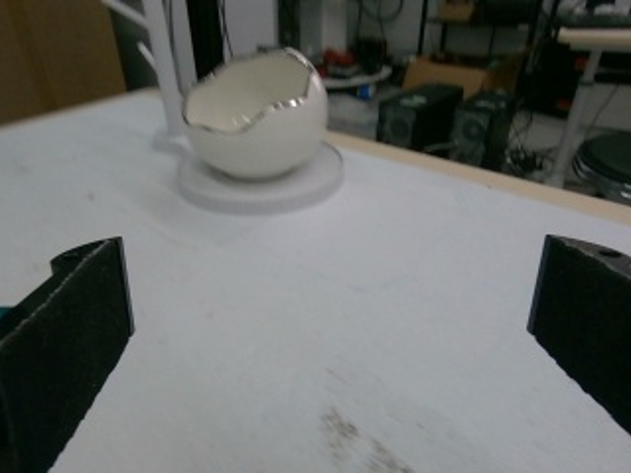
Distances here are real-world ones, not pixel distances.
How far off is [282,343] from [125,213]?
0.213 meters

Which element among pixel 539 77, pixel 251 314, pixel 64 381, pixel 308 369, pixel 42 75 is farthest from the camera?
pixel 539 77

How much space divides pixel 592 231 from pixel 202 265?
29.9cm

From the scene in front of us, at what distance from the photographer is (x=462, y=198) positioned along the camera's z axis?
1.289ft

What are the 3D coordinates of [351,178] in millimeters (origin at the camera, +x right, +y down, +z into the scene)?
(35, -58, 429)

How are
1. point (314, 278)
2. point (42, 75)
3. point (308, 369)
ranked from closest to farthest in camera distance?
point (308, 369), point (314, 278), point (42, 75)

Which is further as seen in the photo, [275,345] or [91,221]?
[91,221]

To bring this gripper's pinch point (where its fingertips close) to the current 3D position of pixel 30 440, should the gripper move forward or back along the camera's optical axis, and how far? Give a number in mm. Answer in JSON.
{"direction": "back", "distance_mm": 56}

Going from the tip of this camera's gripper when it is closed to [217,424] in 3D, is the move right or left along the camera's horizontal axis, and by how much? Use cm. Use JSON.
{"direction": "left", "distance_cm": 4.7}

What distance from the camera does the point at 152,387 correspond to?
21.9cm

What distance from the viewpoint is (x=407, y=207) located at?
1.239 ft

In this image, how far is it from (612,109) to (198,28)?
1.520m

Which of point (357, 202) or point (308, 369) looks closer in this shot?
point (308, 369)

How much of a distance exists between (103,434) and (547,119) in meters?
2.727

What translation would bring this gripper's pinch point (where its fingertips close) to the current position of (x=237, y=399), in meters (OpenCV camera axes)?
(-0.040, 0.076, 0.102)

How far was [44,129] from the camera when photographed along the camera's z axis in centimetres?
57.5

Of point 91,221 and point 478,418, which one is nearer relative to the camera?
point 478,418

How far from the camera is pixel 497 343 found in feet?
0.813

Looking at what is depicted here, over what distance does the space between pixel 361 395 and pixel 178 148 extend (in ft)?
1.196

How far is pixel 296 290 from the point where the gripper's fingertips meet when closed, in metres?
0.176

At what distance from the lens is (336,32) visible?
3.141m

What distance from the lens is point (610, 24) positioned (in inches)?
47.00

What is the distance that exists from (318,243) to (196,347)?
12.8 cm

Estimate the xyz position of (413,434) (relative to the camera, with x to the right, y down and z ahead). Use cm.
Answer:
(4.4, 9.1, 20.1)

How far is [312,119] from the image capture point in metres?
0.360

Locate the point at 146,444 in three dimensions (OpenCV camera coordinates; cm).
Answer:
(-7.8, 9.7, 19.3)

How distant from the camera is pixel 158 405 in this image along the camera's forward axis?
211 millimetres
